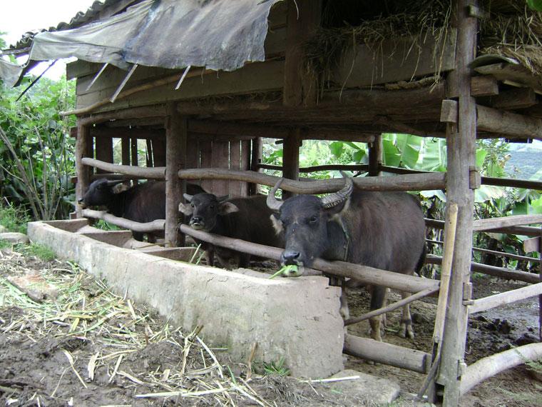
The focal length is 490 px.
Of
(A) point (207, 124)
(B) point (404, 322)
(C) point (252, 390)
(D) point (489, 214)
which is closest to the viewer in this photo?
(C) point (252, 390)

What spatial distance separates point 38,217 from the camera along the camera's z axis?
11.6 metres

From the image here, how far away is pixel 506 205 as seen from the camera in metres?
11.5

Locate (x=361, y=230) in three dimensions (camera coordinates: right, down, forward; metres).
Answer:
(1.00, 0.30, 5.39)

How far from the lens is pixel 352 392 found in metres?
3.59

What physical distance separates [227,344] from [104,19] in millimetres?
5491

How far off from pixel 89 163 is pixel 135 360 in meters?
6.15

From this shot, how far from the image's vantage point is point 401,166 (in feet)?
35.4

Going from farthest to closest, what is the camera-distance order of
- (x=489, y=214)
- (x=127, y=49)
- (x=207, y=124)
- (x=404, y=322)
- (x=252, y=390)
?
(x=489, y=214), (x=207, y=124), (x=404, y=322), (x=127, y=49), (x=252, y=390)

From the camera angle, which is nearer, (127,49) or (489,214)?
(127,49)

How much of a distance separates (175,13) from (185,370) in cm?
396

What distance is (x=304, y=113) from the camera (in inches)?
244

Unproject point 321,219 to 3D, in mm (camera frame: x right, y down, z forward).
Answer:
(505, 161, 4879)

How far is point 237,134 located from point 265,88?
303 centimetres

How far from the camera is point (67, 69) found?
9.12 meters

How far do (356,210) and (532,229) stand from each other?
2814mm

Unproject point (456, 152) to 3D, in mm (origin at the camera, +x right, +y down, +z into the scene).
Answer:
(1484, -407, 3883)

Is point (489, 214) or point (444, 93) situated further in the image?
point (489, 214)

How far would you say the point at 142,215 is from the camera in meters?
8.97

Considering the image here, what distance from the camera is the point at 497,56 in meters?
3.44

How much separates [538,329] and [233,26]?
241 inches

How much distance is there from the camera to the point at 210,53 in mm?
4270

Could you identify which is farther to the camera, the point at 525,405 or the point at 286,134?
the point at 286,134
